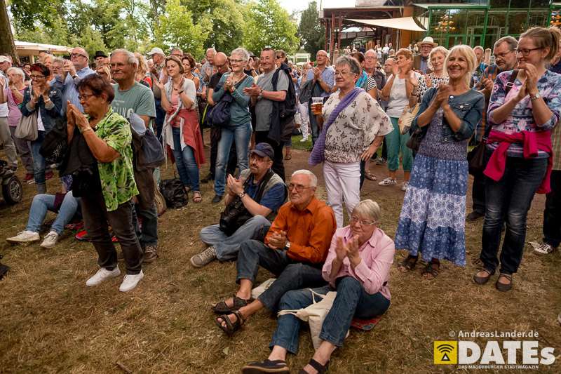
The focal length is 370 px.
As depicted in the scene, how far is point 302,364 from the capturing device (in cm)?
262

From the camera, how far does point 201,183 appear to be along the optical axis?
6664mm

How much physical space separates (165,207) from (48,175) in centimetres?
343

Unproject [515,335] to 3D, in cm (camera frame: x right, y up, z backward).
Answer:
(181, -115, -286)

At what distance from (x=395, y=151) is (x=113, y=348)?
4.86 meters

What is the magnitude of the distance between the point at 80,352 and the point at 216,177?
131 inches

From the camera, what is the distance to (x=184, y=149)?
18.6 feet

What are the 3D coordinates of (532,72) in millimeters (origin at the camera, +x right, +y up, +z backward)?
(1858, 842, -2730)

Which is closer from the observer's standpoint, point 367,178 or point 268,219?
point 268,219

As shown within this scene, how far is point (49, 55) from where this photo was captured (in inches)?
241

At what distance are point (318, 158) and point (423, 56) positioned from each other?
4717 millimetres

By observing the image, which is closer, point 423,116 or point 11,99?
point 423,116

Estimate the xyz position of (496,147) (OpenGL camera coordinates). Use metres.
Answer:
(1.90, 0.35, -3.27)

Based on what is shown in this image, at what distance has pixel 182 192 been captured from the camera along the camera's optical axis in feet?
18.6

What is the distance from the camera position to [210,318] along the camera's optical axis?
3.11 meters

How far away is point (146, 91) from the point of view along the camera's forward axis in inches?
154

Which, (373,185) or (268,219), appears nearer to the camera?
(268,219)

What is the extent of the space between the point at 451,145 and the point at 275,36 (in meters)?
39.3

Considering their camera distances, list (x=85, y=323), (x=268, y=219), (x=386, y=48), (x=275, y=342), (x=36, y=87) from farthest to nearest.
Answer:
1. (x=386, y=48)
2. (x=36, y=87)
3. (x=268, y=219)
4. (x=85, y=323)
5. (x=275, y=342)

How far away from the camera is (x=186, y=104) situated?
18.1ft

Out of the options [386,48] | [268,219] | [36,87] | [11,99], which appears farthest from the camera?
[386,48]

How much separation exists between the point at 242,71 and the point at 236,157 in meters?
1.72

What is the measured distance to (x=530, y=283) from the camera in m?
3.54
